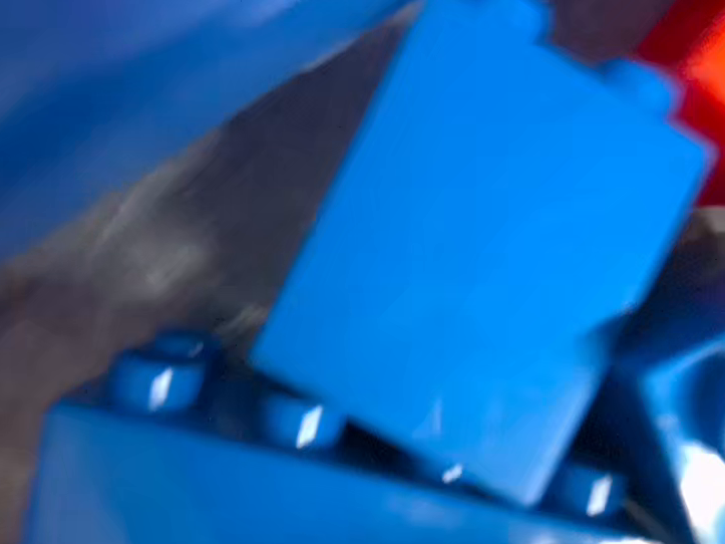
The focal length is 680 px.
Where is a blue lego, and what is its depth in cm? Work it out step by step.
Pixel: (510, 199)
Endpoints: (386, 438), (578, 64)
Span in pixels = √((578 − 386)² + (438 − 64)²) = 420 px
Real span ≈ 3.9 cm
Distance from the camera = focal length × real span ÷ span in pixels = 680 × 3.9 ÷ 420 = 6.3 cm
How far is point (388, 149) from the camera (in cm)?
6.5
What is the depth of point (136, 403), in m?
0.07
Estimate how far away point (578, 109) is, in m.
0.07
